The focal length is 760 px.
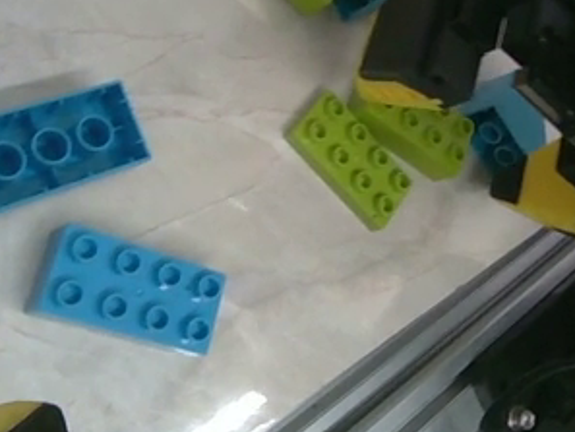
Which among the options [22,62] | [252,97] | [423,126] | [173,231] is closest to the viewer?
[22,62]

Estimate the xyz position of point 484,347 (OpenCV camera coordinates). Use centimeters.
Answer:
(10.2, 6.8, 39.1)

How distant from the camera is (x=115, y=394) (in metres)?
0.292

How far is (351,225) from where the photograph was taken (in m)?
0.357

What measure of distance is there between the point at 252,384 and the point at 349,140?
0.379 feet

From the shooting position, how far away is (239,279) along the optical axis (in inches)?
12.75

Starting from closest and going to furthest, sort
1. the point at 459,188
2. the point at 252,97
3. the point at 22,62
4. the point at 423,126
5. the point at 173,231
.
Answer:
the point at 22,62 → the point at 173,231 → the point at 252,97 → the point at 423,126 → the point at 459,188

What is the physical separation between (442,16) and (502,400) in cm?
19.9

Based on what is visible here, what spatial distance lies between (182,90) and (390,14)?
0.092m

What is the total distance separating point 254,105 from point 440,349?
0.151m

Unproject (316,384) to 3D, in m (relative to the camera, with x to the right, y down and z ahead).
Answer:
(0.013, 0.072, 0.336)

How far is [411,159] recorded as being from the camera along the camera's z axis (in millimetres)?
374

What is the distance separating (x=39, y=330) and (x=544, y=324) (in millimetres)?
254

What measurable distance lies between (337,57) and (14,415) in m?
0.300

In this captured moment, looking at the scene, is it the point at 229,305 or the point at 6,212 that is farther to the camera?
the point at 229,305

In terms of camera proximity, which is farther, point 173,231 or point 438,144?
point 438,144

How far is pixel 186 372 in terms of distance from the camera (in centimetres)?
30.7

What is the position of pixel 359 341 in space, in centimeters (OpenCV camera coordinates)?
(3.3, 5.7, 35.1)

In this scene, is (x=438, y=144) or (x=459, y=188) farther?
(x=459, y=188)

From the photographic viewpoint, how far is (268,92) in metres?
0.344

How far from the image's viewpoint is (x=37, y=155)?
0.266 m

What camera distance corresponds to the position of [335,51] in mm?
367

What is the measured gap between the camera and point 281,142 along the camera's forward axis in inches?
13.53
